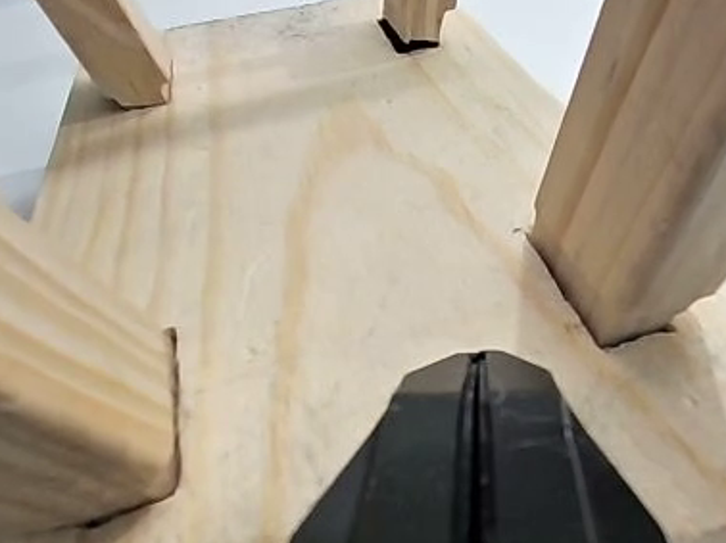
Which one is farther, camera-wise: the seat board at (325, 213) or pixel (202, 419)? seat board at (325, 213)
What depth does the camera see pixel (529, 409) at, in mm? 72
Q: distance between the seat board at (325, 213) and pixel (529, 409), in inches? 3.5
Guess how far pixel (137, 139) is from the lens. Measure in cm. 19.4
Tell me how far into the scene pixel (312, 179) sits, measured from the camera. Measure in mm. 160
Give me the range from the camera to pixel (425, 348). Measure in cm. 11.3
